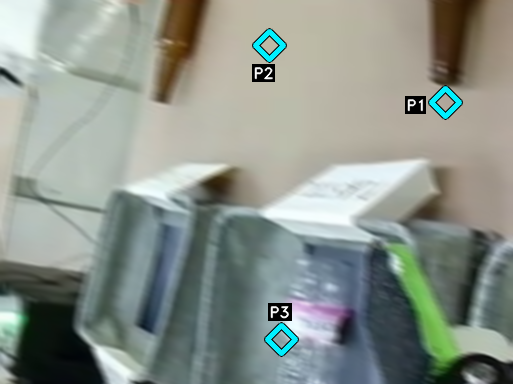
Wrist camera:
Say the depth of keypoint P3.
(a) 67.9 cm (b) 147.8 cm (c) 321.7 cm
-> (a)
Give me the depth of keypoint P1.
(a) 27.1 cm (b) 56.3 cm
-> (b)
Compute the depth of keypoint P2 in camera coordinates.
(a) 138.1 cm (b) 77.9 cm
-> (b)
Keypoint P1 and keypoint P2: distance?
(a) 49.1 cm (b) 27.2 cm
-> (b)
